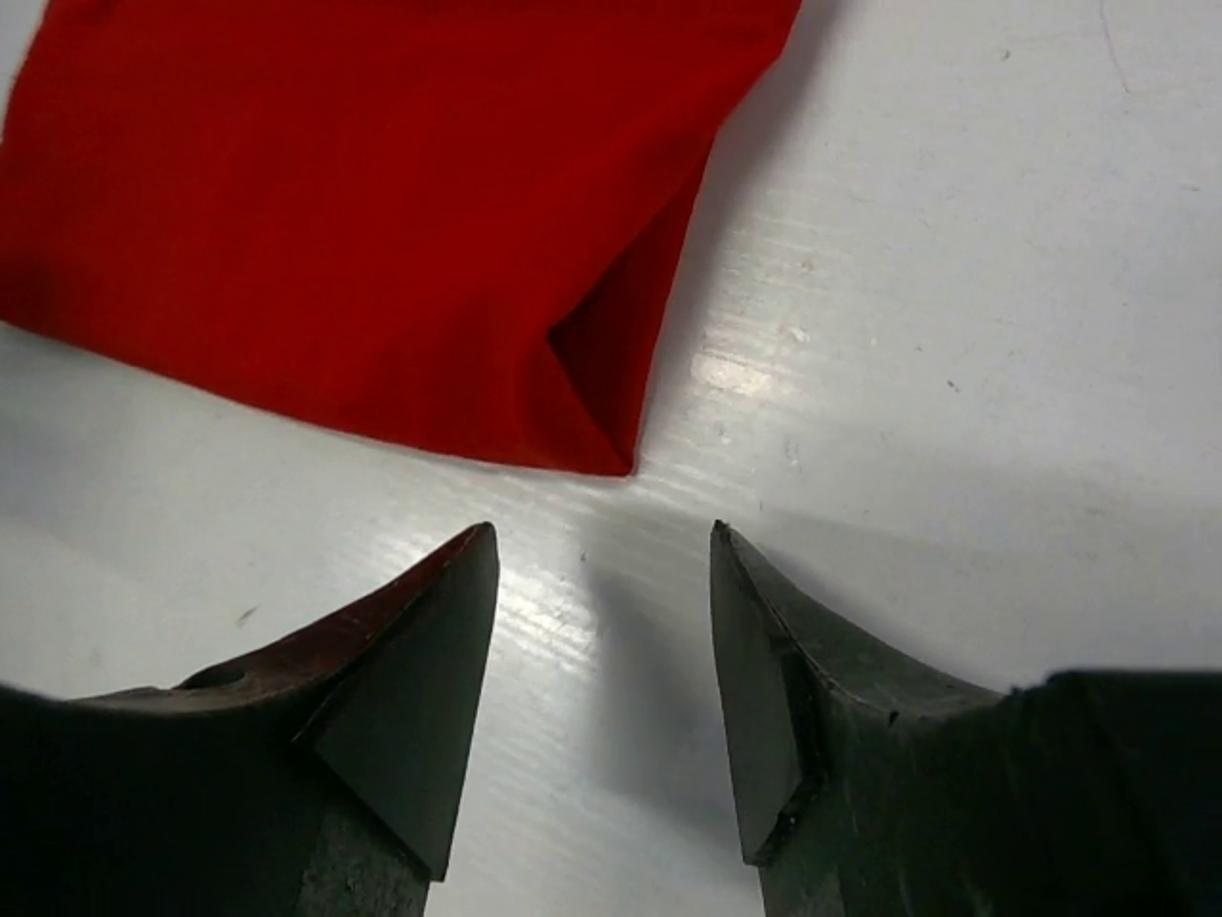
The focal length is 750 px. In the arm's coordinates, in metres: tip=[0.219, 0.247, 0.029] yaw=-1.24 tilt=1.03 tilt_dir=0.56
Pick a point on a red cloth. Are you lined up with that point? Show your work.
Red cloth: pixel (392, 220)
Where the gripper would land, going straight down: (636, 547)
Error right in the picture: about -0.058 m
Error up in the picture: about 0.080 m
Picture right, in the arm's axes = (cos(yaw), sin(yaw)) = (cos(-1.24), sin(-1.24)) = (0.325, -0.946)
Picture up, in the arm's axes = (-sin(yaw), cos(yaw)) = (0.946, 0.325)
Move = error right * picture right + error up * picture up = -0.058 * (0.325, -0.946) + 0.080 * (0.946, 0.325) = (0.057, 0.081) m
New position = tip + move = (0.219, 0.247) + (0.057, 0.081) = (0.276, 0.328) m
Distance to move = sqrt(0.057^2 + 0.081^2) = 0.099 m
Lined up (within 0.02 m)? 0.099 >= 0.02, so no
